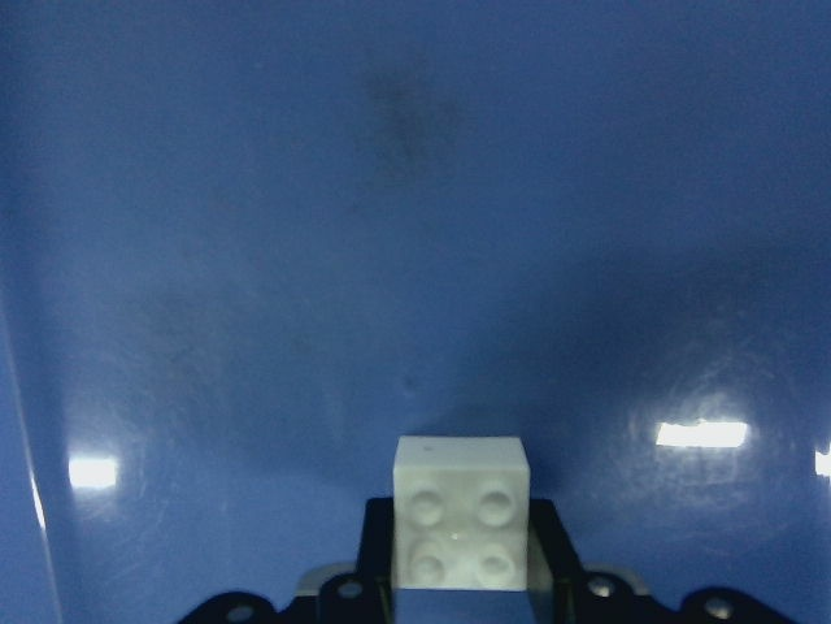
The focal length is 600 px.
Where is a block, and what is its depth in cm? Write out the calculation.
Location: (460, 488)
Opposite edges: (461, 438), (461, 588)
Size in the image = 588 − 438 = 150 px
Real size ≈ 3.4 cm
Depth = focal length × real size ÷ size in the image = 600 × 3.4 ÷ 150 = 13.6 cm
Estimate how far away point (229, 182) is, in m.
0.15
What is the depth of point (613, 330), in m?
0.15
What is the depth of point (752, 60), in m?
0.14
